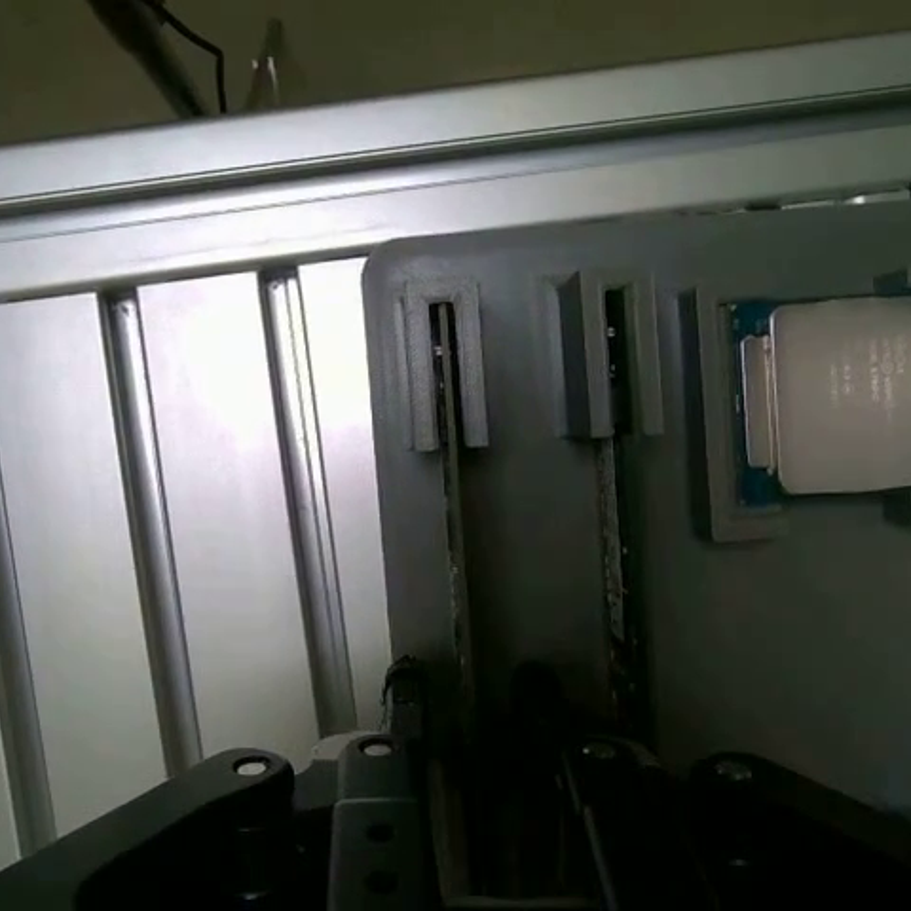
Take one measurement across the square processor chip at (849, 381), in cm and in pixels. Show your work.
Physical size ≈ 4.2 cm
Endpoints: (843, 298), (858, 493)
Apparent size = sqrt((858 - 843)^2 + (493 - 298)^2) = 196 px
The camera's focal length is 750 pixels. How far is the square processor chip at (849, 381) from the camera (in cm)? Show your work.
Distance from the camera = focal length * physical size / apparent size = 750 * 4.2 / 196 = 16.1 cm
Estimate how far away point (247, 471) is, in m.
0.18
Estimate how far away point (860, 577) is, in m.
0.17
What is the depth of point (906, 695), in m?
0.18
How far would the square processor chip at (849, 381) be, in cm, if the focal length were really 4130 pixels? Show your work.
Distance from the camera = focal length * physical size / apparent size = 4130 * 4.2 / 196 = 88.5 cm
